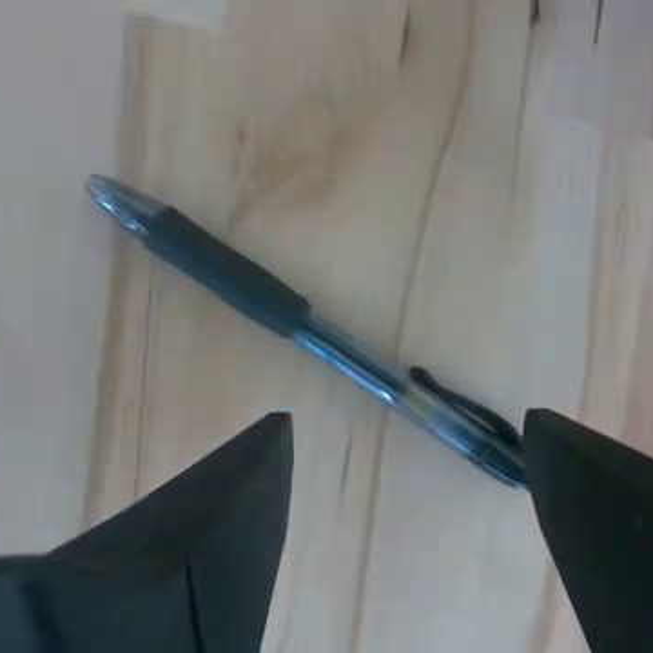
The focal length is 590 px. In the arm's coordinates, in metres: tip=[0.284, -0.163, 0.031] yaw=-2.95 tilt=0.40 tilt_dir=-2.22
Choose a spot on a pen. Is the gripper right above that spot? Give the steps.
Pen: pixel (303, 329)
Where the gripper would land: (340, 384)
Offset right in the picture ≈ -0.010 m
Offset up in the picture ≈ 0.015 m
Picture right, in the arm's axes = (cos(yaw), sin(yaw)) = (cos(-2.95), sin(-2.95)) = (-0.982, -0.190)
Picture up, in the arm's axes = (-sin(yaw), cos(yaw)) = (0.190, -0.982)
Move = offset right × picture right + offset up × picture up = -0.010 × (-0.982, -0.190) + 0.015 × (0.190, -0.982) = (0.013, -0.013) m
New position = tip + move = (0.284, -0.163) + (0.013, -0.013) = (0.297, -0.176) m
Length of the move = √(0.013² + (-0.013)²) = 0.018 m
Lined up (within 0.02 m)? 0.018 < 0.02, so yes
